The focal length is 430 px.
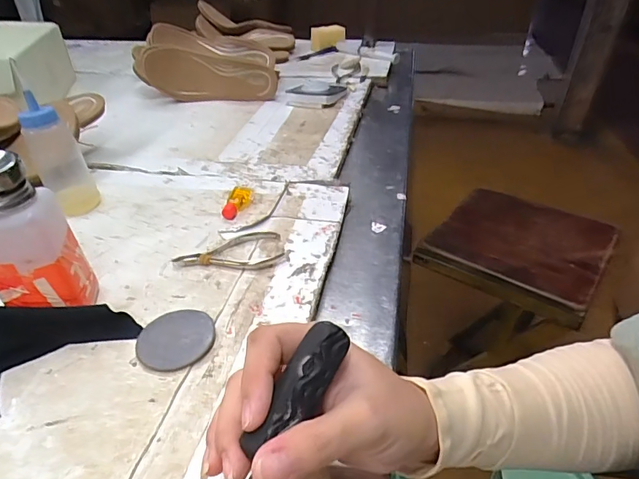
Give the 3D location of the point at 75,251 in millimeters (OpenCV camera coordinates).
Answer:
(-195, 10, 335)

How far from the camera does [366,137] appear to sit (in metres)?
0.677

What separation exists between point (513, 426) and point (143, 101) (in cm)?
76.4

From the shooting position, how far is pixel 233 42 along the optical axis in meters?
0.784

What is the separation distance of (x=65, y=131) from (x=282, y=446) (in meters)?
0.412

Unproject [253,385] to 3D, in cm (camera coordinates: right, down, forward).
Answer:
(-3.0, 6.5, 18.9)

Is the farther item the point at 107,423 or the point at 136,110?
the point at 136,110

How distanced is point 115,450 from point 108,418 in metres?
0.027

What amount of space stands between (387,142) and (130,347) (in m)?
0.489

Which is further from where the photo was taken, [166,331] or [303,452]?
[166,331]

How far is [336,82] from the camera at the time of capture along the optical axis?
83.1 cm

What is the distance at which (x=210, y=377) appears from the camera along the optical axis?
29.9 cm

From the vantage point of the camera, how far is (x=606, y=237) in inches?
34.07

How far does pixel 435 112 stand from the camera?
277.9 cm

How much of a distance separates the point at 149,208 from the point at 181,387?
0.255 metres

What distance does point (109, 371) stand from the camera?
0.305 metres

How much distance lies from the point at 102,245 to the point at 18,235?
0.488ft

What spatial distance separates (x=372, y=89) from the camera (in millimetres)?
844

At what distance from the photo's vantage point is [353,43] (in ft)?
3.288

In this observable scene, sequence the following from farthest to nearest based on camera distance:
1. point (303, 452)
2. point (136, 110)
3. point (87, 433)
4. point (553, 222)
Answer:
point (553, 222), point (136, 110), point (87, 433), point (303, 452)

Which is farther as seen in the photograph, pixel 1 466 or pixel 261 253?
pixel 261 253

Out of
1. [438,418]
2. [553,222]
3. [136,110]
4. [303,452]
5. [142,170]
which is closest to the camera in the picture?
[303,452]

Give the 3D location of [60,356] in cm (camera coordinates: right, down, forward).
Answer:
(-19.6, 8.8, 31.6)
